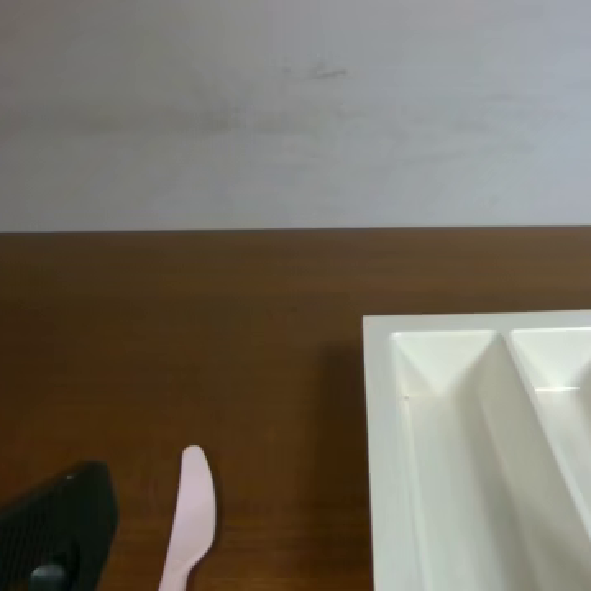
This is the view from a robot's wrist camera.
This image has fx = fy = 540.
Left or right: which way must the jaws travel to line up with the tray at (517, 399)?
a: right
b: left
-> a: right
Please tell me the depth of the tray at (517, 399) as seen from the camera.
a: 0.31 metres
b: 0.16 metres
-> a: 0.31 metres
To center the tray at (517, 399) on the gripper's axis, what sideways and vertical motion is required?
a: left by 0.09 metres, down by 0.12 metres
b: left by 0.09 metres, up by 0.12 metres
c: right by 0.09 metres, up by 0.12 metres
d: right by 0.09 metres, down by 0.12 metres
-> d: right by 0.09 metres, down by 0.12 metres
